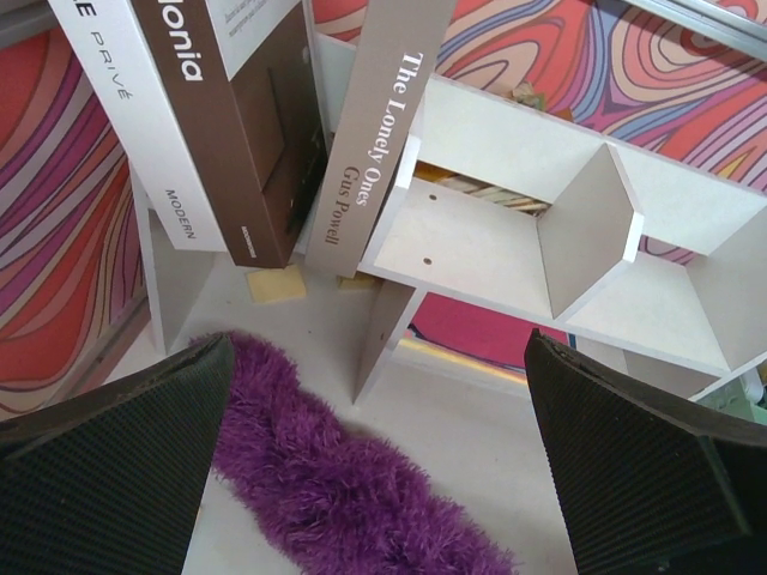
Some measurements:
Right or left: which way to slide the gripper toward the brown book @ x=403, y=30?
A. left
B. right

B.

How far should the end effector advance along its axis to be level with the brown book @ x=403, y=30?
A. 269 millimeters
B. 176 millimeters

B.

